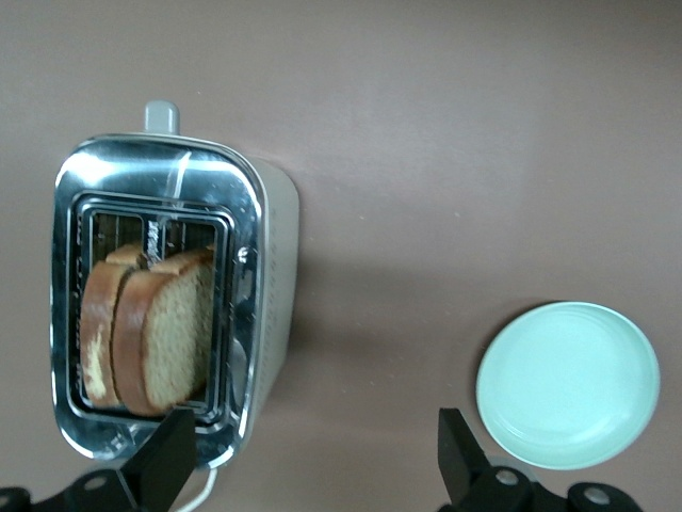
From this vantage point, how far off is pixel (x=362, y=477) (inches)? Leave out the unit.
20.0
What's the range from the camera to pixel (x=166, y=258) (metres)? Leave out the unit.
0.293
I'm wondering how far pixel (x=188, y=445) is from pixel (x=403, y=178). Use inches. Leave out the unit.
14.4
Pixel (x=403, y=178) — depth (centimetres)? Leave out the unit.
45.4
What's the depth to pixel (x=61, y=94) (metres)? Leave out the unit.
0.453
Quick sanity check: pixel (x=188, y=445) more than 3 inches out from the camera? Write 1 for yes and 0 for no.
1
